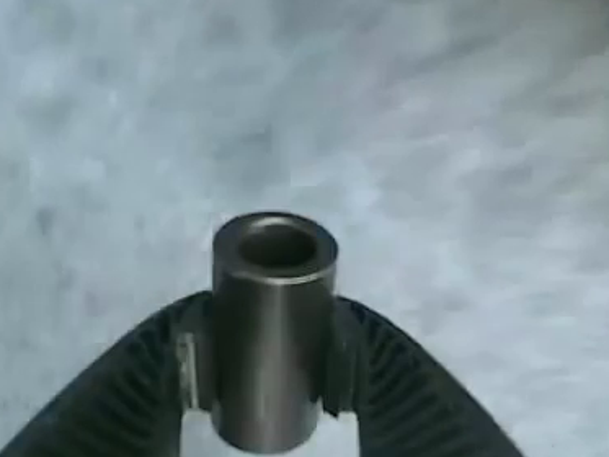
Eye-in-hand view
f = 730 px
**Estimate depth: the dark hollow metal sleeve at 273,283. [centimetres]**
10.7 centimetres

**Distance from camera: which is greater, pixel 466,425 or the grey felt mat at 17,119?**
The grey felt mat at 17,119

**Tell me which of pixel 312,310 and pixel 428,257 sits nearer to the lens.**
Pixel 312,310

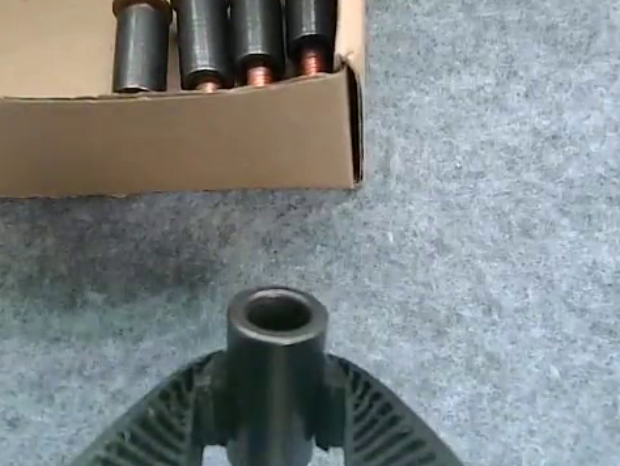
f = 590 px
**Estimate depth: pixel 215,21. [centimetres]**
21.8 centimetres

